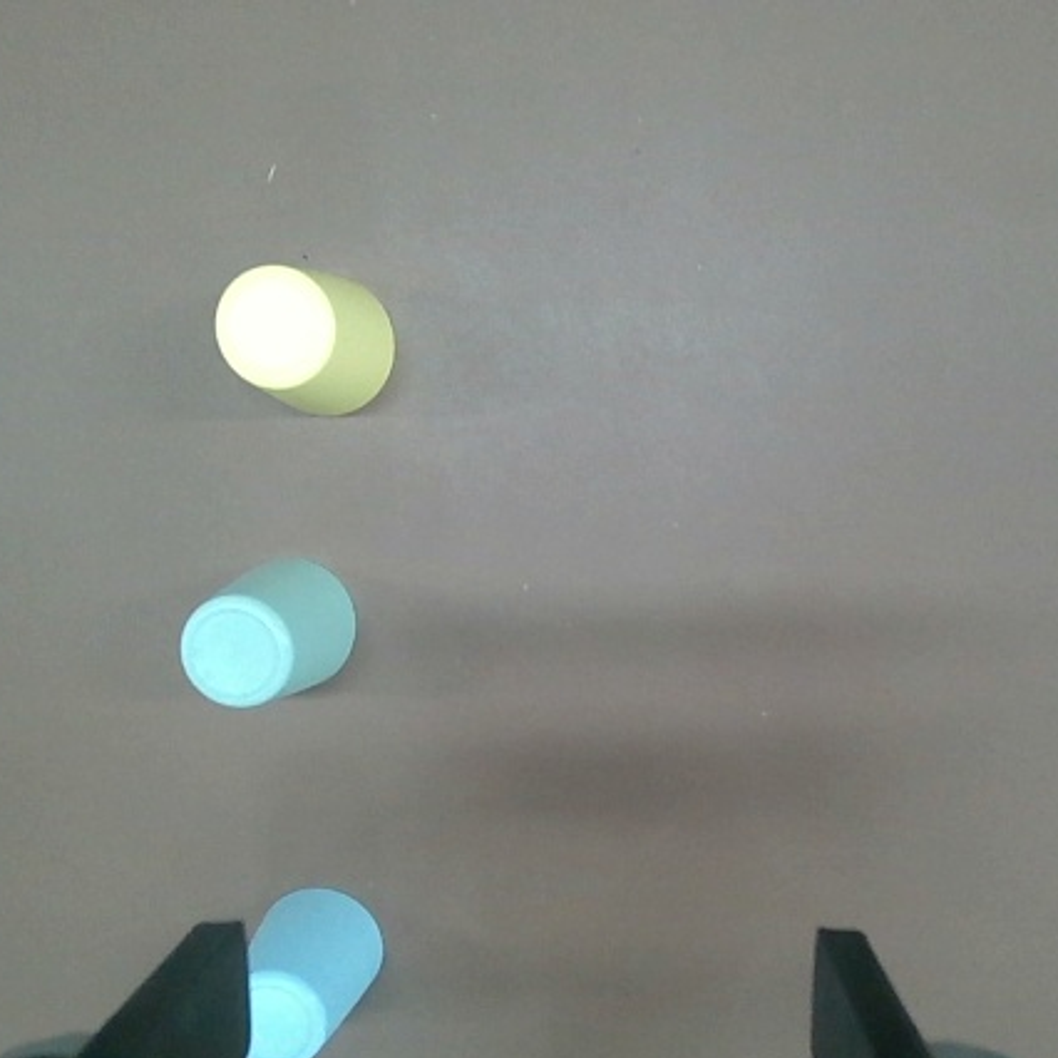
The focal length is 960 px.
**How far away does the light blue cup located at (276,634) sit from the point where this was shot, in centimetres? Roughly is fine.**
46 centimetres, roughly.

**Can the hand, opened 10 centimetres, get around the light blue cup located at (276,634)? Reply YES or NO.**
YES

